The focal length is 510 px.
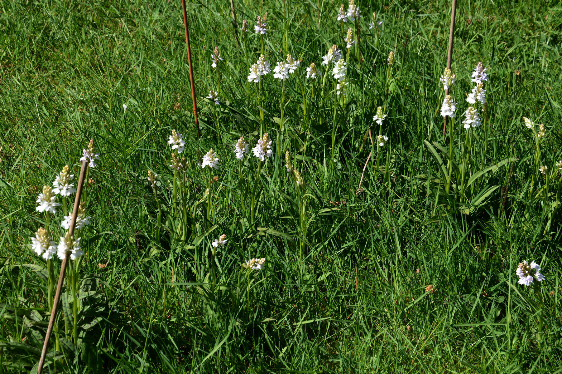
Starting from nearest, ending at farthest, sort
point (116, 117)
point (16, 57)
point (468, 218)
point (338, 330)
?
point (338, 330) < point (468, 218) < point (116, 117) < point (16, 57)

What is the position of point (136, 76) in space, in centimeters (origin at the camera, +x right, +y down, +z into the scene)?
(-100, -77, 351)

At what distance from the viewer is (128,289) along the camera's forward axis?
2.13 m

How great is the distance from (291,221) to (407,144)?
0.94 meters

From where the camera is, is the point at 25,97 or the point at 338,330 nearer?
the point at 338,330

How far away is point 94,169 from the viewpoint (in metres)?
2.70

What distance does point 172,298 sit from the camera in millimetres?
2125

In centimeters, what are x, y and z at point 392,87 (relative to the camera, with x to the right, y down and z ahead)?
(70, -62, 319)

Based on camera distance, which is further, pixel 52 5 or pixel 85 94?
pixel 52 5

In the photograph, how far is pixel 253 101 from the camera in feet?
10.5

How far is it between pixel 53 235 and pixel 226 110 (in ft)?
4.09

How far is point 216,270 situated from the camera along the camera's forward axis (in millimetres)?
2291

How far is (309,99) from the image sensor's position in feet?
9.78

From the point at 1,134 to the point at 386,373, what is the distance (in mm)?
2633

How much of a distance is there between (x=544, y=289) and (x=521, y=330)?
0.64ft

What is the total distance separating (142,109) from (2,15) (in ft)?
6.08

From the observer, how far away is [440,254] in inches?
89.8

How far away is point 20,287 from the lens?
2193mm

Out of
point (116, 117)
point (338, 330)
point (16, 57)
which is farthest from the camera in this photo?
point (16, 57)

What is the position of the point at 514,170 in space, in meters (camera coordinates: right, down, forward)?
(1.23, -0.09, 2.67)

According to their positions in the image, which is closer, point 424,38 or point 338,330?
point 338,330

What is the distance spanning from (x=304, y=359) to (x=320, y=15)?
8.79 feet

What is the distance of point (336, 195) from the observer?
264 cm
